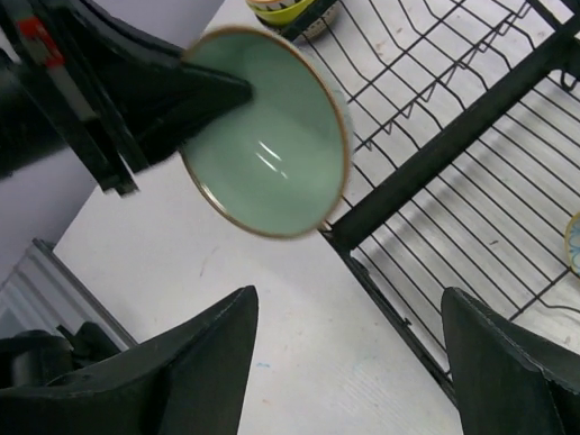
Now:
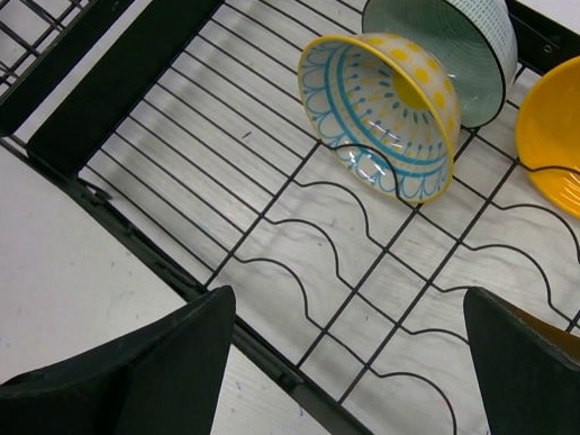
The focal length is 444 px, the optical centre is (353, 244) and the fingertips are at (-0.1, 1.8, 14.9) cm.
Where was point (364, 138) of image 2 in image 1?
out of view
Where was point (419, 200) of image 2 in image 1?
out of view
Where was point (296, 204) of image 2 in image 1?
[532, 315]
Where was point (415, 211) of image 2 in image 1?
out of view
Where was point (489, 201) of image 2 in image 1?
out of view
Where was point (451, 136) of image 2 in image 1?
out of view
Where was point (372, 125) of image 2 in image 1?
out of view
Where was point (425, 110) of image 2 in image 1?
out of view
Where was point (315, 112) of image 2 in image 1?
[573, 247]
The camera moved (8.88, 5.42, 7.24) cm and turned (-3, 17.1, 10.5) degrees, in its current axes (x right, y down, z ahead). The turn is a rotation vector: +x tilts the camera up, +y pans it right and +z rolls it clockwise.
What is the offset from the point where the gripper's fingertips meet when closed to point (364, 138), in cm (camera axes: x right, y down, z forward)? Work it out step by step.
Same point in image 1: out of view, so can't triangulate
Depth ≈ 33.0 cm
Right of the camera = (x - centre x) * depth / focal length = (364 - 353) * 33.0 / 444 = 0.8 cm
Down from the camera = (y - centre y) * depth / focal length = (138 - 244) * 33.0 / 444 = -7.9 cm
Offset = (right, down, depth) - fingertips = (0.8, -7.9, 33.0) - (-0.1, 1.8, 14.9) = (0.9, -9.7, 18.1) cm
Would the fingertips close on that exact spot? no
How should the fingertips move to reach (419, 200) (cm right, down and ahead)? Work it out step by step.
Same point in image 1: out of view, so can't triangulate
Depth ≈ 30.1 cm
Right of the camera = (x - centre x) * depth / focal length = (419 - 353) * 30.1 / 444 = 4.5 cm
Down from the camera = (y - centre y) * depth / focal length = (200 - 244) * 30.1 / 444 = -3.0 cm
Offset = (right, down, depth) - fingertips = (4.5, -3.0, 30.1) - (-0.1, 1.8, 14.9) = (4.6, -4.8, 15.2) cm
Would the fingertips close on that exact spot? no
